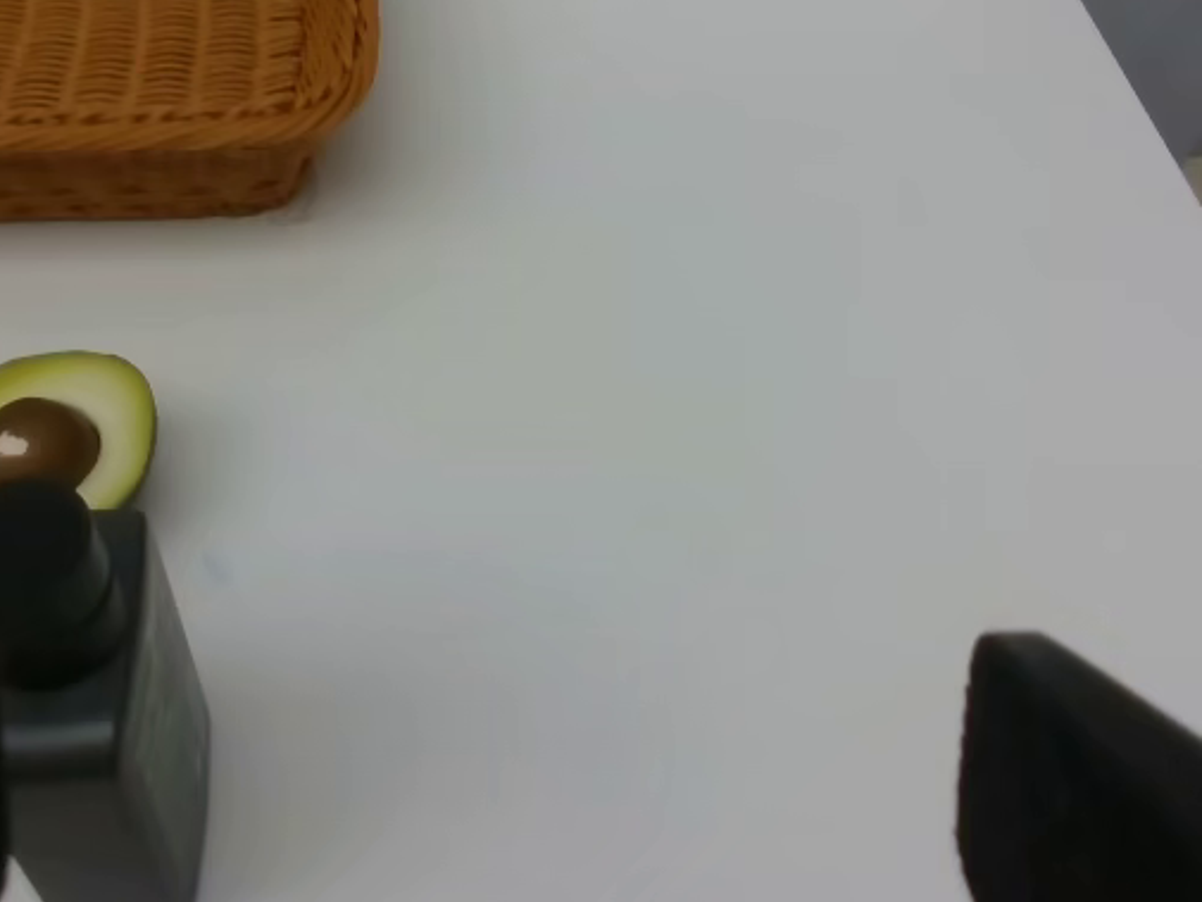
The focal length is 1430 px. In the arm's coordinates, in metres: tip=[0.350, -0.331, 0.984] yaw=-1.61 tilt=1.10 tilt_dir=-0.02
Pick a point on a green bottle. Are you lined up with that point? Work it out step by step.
Green bottle: at (89, 710)
Where the gripper would land if lowered straight down: below the picture
Offset right in the picture ≈ -0.083 m
Offset up in the picture ≈ 0.086 m
Picture right, in the arm's axes = (cos(yaw), sin(yaw)) = (cos(-1.61), sin(-1.61)) = (-0.039, -0.999)
Picture up, in the arm's axes = (-sin(yaw), cos(yaw)) = (0.999, -0.039)
Move = offset right × picture right + offset up × picture up = -0.083 × (-0.039, -0.999) + 0.086 × (0.999, -0.039) = (0.089, 0.080) m
Target = tip + move = (0.350, -0.331) + (0.089, 0.080) = (0.439, -0.251) m
Length of the move = √(0.089² + 0.080²) = 0.120 m
Lined up (within 0.02 m)? 0.120 ≥ 0.02, so no
